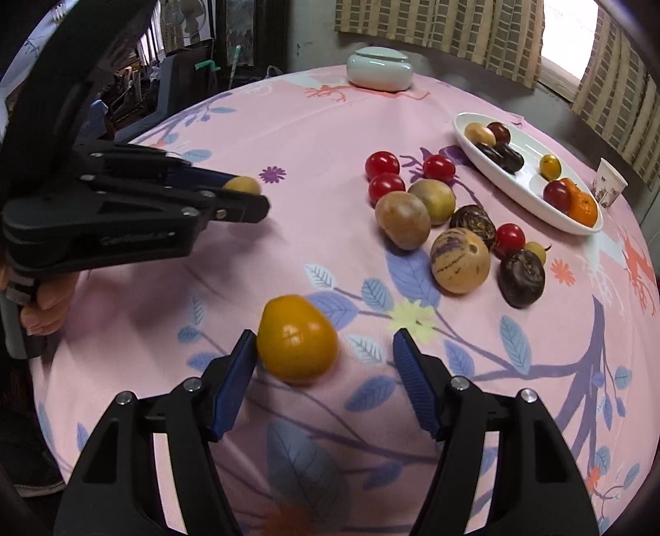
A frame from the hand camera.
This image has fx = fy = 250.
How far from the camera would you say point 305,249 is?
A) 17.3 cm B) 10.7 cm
A) 17.3 cm
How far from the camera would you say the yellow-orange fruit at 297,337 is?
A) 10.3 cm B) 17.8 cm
A) 10.3 cm
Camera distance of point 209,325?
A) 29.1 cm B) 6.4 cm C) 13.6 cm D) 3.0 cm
C) 13.6 cm
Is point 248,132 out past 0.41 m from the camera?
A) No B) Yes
A) No
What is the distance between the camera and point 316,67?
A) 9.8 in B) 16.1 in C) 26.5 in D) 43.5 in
D) 43.5 in
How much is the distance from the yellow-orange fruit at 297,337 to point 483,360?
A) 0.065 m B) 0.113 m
B) 0.113 m
